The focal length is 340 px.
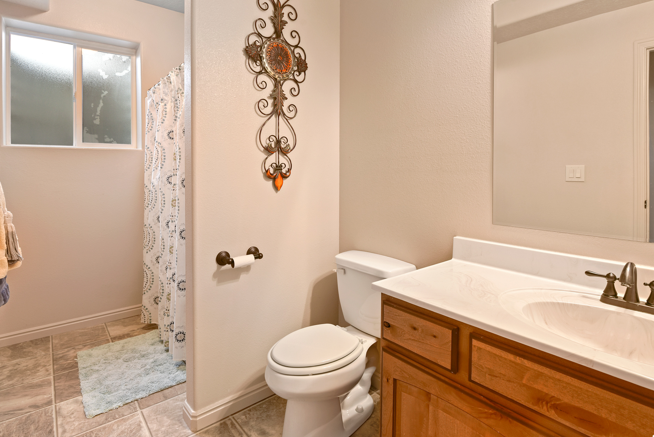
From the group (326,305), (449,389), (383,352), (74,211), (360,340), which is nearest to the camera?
(449,389)

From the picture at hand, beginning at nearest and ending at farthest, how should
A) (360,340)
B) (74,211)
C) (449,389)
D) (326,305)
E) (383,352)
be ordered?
(449,389) → (383,352) → (360,340) → (326,305) → (74,211)

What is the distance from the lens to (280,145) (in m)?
1.85

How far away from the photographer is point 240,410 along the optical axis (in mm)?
1796

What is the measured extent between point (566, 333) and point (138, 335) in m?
2.74

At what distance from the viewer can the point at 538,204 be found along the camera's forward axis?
1.31 meters

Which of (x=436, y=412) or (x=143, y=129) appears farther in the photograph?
(x=143, y=129)

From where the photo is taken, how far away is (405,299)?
3.60ft

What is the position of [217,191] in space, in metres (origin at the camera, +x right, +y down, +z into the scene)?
(-0.53, -0.13, 1.64)

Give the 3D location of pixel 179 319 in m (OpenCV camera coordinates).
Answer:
(-0.88, 0.60, 2.02)

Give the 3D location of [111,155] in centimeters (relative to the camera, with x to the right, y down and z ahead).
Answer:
(-174, -51, 275)

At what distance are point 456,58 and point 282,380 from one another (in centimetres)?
156

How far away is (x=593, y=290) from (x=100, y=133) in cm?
337

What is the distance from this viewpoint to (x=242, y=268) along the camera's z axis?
1.76 m

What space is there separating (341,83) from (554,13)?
3.71 feet

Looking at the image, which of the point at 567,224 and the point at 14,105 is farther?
the point at 14,105

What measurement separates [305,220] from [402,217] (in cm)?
57

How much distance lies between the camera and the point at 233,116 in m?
1.67

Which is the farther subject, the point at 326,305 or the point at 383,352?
the point at 326,305

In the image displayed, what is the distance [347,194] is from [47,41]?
263 centimetres

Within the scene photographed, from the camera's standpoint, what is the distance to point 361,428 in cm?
168

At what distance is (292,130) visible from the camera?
1.90m

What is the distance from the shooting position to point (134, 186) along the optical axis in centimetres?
287
